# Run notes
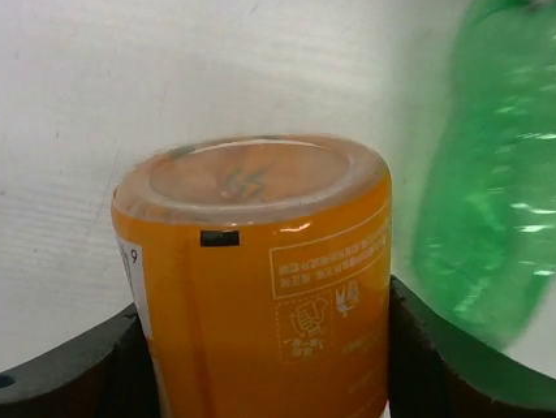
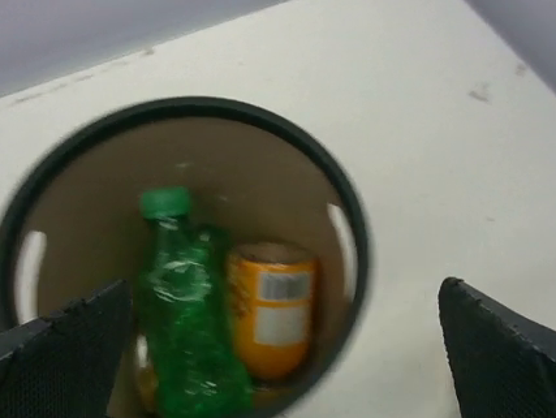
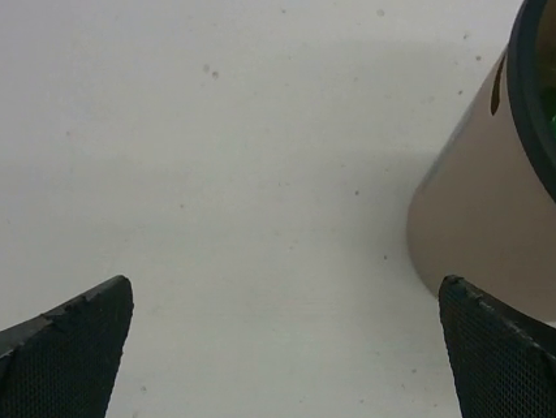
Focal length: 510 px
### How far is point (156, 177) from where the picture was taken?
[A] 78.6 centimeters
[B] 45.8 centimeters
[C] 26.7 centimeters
[B]

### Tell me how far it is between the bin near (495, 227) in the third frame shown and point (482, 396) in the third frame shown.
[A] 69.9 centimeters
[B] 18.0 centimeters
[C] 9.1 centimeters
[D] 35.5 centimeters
[B]

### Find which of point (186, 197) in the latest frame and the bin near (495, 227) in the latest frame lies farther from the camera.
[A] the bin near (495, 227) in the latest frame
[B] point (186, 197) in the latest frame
[B]

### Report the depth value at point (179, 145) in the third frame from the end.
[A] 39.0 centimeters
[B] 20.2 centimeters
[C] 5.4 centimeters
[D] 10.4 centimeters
[B]

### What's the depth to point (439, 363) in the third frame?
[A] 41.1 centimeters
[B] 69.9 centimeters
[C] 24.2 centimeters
[A]

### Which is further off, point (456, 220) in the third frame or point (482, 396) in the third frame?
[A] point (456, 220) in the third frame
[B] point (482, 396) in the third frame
[A]

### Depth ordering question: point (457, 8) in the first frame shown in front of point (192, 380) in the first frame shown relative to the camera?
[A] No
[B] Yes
[A]

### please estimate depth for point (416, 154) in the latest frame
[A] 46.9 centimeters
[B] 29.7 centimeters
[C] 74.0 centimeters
[A]

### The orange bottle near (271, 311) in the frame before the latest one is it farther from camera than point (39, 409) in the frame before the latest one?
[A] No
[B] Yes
[B]

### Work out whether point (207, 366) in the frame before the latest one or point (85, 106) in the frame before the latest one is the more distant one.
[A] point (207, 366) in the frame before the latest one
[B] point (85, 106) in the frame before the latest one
[B]

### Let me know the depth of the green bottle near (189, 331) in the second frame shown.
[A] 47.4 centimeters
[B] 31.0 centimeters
[B]

